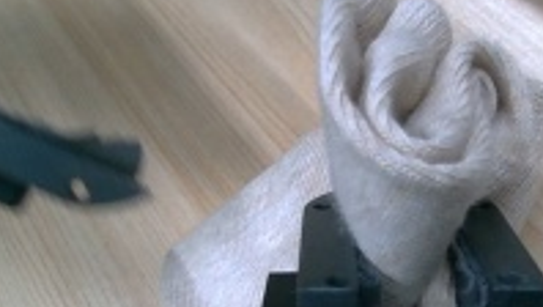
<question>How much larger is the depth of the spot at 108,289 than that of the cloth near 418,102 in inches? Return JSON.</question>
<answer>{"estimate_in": 3.4}</answer>
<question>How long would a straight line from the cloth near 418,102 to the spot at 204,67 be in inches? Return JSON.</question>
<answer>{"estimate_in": 4.3}</answer>
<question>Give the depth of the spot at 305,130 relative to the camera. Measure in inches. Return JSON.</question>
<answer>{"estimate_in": 5.9}</answer>
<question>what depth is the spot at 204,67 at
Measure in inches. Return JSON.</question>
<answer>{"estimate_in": 6.9}</answer>
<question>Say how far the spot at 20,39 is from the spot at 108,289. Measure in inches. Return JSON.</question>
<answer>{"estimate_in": 4.1}</answer>
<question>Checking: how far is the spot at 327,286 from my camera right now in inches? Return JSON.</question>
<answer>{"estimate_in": 2.8}</answer>
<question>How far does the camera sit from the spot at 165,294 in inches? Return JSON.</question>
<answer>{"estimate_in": 5.2}</answer>
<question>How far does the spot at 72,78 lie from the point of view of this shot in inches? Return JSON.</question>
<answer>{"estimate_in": 7.9}</answer>
